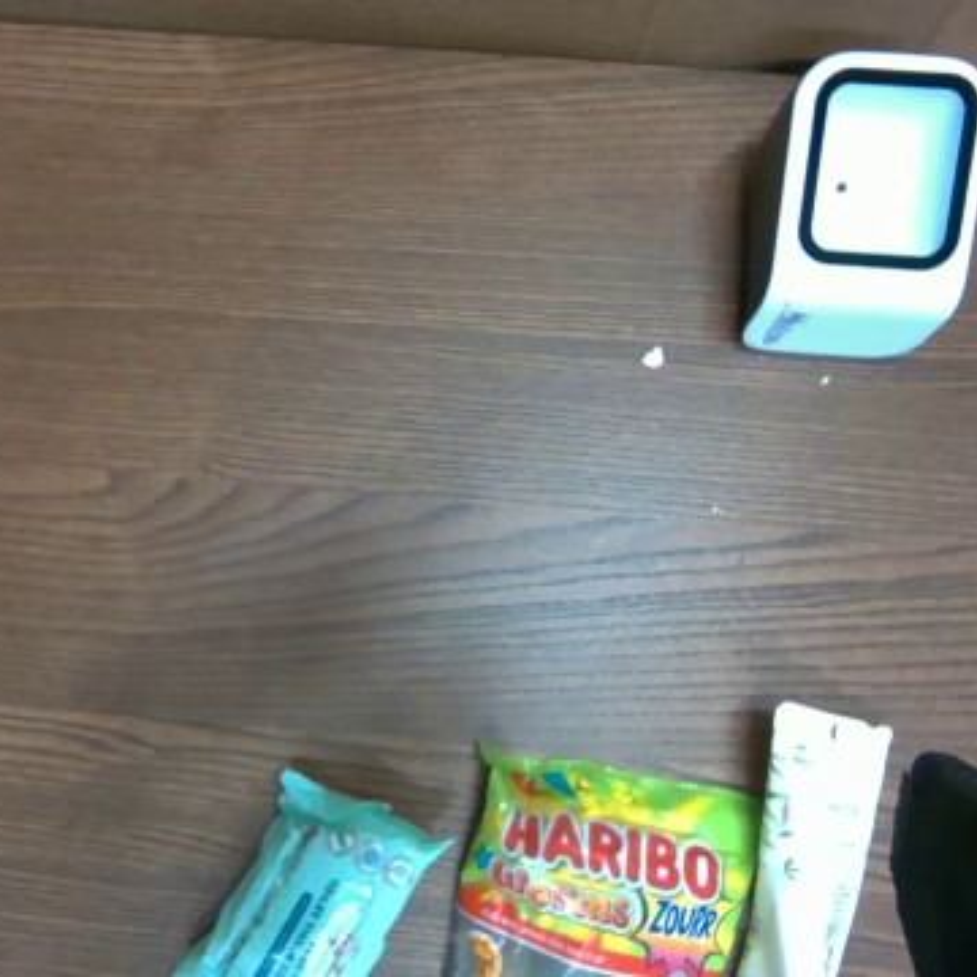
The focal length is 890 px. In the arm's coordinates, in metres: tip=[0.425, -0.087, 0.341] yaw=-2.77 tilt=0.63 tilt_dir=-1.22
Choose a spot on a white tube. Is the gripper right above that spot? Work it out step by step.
White tube: at (829, 747)
Going straight down, the gripper lands at: (407, 685)
Gap right in the picture ≈ 0.192 m
Gap up in the picture ≈ -0.025 m
Picture right, in the arm's axes = (cos(yaw), sin(yaw)) = (cos(-2.77), sin(-2.77)) = (-0.932, -0.363)
Picture up, in the arm's axes = (-sin(yaw), cos(yaw)) = (0.363, -0.932)
Move = gap right × picture right + gap up × picture up = 0.192 × (-0.932, -0.363) + (-0.025) × (0.363, -0.932) = (-0.188, -0.046) m
New position = tip + move = (0.425, -0.087) + (-0.188, -0.046) = (0.237, -0.133) m
Length of the move = √((-0.188)² + (-0.046)²) = 0.194 m
Lined up (within 0.02 m)? 0.194 ≥ 0.02, so no
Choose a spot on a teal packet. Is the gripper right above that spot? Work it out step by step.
Teal packet: at (346, 856)
Going straight down, the gripper lands at: (407, 685)
Gap right in the picture ≈ -0.027 m
Gap up in the picture ≈ -0.073 m
Picture right, in the arm's axes = (cos(yaw), sin(yaw)) = (cos(-2.77), sin(-2.77)) = (-0.932, -0.363)
Picture up, in the arm's axes = (-sin(yaw), cos(yaw)) = (0.363, -0.932)
Move = gap right × picture right + gap up × picture up = -0.027 × (-0.932, -0.363) + (-0.073) × (0.363, -0.932) = (-0.001, 0.078) m
New position = tip + move = (0.425, -0.087) + (-0.001, 0.078) = (0.424, -0.009) m
Length of the move = √((-0.001)² + 0.078²) = 0.078 m
Lined up (within 0.02 m)? 0.078 ≥ 0.02, so no
